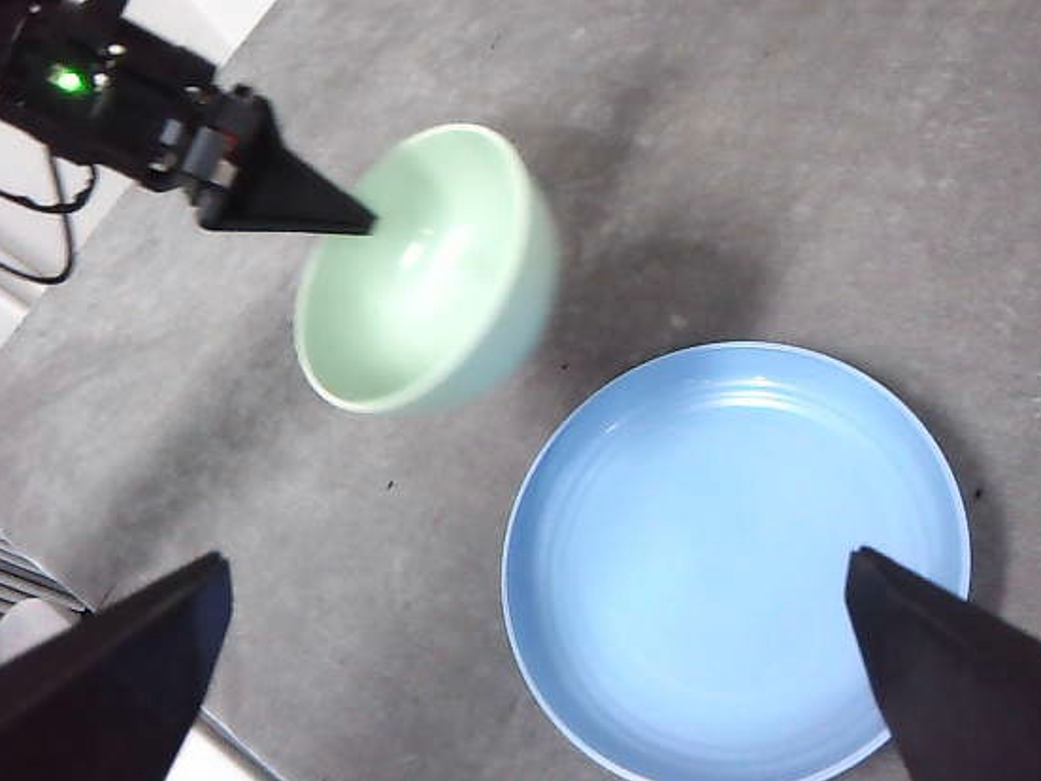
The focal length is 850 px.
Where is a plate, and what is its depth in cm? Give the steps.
Location: (736, 566)
Opposite edges: (615, 772), (843, 363)
Apparent size = √((843 - 615)² + (772 - 363)²) = 468 px
Physical size ≈ 19.6 cm
Depth = focal length × physical size / apparent size = 850 × 19.6 / 468 = 35.6 cm
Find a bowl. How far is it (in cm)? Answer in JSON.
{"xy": [421, 270], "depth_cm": 43.2}
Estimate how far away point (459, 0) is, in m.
0.72
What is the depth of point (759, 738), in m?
0.34
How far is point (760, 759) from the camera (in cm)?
32.8
